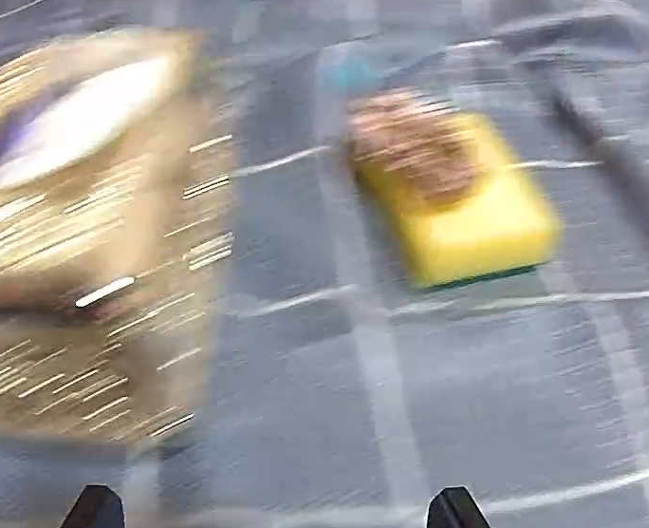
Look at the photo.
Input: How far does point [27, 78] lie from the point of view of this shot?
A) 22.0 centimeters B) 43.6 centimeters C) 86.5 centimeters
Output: A) 22.0 centimeters
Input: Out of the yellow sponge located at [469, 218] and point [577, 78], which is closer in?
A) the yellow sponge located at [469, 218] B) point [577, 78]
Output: A) the yellow sponge located at [469, 218]
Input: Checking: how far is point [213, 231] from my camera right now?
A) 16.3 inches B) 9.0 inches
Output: B) 9.0 inches
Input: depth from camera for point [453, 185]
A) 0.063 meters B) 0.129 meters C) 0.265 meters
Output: C) 0.265 meters
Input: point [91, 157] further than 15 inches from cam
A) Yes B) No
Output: B) No
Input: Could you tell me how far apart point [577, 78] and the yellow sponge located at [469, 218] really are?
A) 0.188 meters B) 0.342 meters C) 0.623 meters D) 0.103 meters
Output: A) 0.188 meters
